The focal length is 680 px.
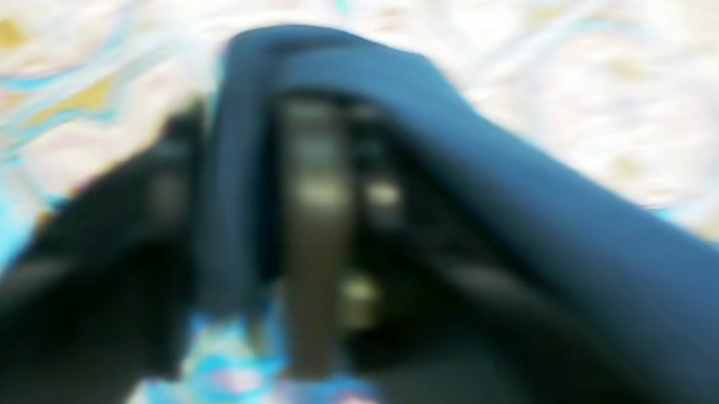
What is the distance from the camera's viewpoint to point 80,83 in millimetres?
233

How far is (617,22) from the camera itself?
0.305 meters

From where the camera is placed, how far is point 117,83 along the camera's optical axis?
23.7cm

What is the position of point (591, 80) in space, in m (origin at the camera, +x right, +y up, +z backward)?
(0.094, 0.051, -0.292)

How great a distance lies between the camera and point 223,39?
0.252 m

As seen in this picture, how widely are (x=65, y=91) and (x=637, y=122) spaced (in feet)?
0.740

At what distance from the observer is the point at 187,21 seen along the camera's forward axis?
25.2 cm

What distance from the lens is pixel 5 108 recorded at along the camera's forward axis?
22.4 centimetres

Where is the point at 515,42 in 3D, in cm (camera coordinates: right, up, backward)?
(6.3, 6.6, -28.9)

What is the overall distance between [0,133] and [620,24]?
0.256 m

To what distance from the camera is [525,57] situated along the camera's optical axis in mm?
287

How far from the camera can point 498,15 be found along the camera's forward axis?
29.0 centimetres

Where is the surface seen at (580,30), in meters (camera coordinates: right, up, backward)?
(0.092, 0.073, -0.299)

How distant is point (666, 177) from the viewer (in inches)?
11.27
